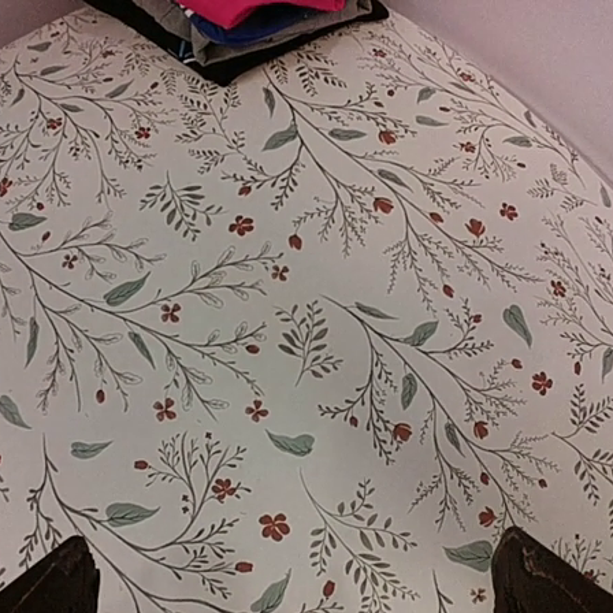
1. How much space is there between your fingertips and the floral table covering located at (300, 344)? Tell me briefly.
I'd put it at 19.9 centimetres.
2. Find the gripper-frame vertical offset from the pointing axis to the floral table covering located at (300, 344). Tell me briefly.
The gripper should go 4.6 centimetres down.
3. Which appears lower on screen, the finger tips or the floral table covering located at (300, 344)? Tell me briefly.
The finger tips are lower in the 2D image.
